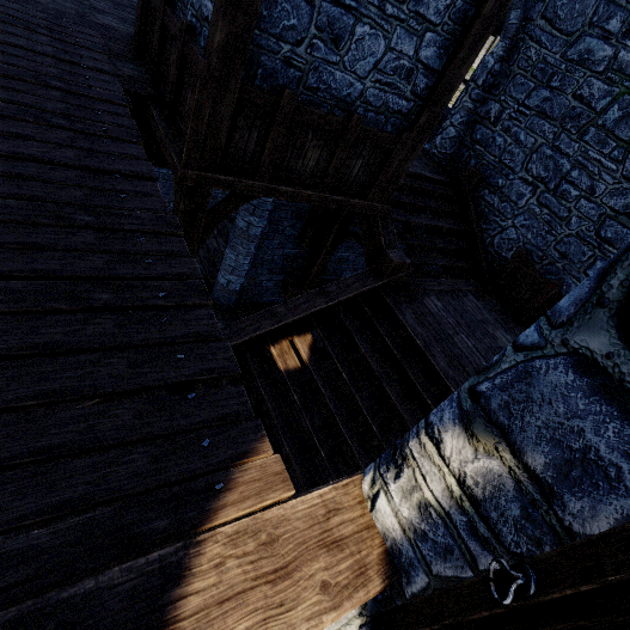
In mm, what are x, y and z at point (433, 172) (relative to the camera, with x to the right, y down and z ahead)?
(2617, -3113, 8650)

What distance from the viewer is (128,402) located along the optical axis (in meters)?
2.01

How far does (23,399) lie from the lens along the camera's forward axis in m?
1.81

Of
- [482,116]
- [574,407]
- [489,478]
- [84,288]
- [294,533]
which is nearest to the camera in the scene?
[574,407]

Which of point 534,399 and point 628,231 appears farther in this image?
point 628,231

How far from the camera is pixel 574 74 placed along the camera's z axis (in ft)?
23.4

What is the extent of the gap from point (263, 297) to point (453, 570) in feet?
26.6

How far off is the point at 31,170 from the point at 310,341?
391 centimetres

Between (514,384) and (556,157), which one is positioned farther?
(556,157)

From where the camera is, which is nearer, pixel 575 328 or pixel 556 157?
pixel 575 328

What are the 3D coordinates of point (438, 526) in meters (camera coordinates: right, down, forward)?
(0.58, 1.00, 1.74)

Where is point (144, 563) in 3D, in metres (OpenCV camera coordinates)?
(-0.71, 1.04, 1.53)

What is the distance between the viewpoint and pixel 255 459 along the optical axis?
210cm

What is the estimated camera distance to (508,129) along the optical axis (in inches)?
319

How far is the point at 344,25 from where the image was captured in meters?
4.26

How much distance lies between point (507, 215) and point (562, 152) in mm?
1397

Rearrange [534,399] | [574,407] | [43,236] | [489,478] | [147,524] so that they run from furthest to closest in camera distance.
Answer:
[43,236]
[147,524]
[489,478]
[534,399]
[574,407]

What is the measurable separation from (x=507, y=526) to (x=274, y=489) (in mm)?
1117

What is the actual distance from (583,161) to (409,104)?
3.93 m

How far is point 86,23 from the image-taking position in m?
6.24

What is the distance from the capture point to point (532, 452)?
1392 millimetres

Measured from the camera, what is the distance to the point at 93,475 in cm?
170

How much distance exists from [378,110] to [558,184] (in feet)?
14.3
